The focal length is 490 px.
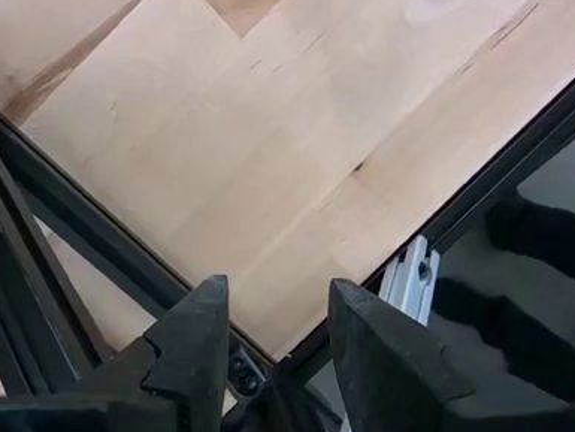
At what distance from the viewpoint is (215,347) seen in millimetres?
81

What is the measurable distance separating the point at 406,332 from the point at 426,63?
0.209m

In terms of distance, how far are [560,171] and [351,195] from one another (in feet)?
4.064

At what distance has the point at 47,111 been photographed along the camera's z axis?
219 millimetres

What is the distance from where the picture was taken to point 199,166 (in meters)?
0.242

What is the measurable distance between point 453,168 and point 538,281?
116.3 cm

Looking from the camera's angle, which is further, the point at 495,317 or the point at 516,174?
the point at 495,317

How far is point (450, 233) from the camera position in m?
0.283

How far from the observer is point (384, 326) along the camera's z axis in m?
0.081

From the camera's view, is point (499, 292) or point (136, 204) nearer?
point (136, 204)

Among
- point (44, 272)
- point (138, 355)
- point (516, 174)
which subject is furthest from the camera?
point (516, 174)

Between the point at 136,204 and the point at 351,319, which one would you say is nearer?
the point at 351,319

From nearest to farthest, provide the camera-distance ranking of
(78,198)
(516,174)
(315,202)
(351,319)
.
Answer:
(351,319)
(78,198)
(315,202)
(516,174)

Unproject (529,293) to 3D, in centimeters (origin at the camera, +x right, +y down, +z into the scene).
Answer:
(61.1, 19.8, 128.8)

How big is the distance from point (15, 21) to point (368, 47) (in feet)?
0.551

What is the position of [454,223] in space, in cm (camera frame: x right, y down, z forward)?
(9.3, 0.4, 28.2)

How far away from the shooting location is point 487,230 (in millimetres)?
1233

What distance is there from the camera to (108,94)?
223mm

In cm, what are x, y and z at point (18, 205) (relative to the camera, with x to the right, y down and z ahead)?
(-8.9, -0.3, 15.2)

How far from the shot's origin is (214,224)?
0.250 m

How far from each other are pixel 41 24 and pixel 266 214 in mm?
141

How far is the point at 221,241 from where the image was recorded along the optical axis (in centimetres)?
25.3

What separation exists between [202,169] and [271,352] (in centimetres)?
11.1
